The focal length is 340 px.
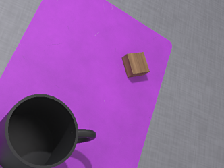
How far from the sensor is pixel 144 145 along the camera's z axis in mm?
512

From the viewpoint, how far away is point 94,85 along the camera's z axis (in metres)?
0.504

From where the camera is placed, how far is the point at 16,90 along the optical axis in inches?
17.55

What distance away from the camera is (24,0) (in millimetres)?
494

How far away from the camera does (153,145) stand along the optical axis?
0.520 m

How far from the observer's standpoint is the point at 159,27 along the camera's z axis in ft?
1.978

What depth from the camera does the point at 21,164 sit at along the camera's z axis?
1.141 feet

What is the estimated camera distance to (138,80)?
54.5 centimetres

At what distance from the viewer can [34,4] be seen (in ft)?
1.641
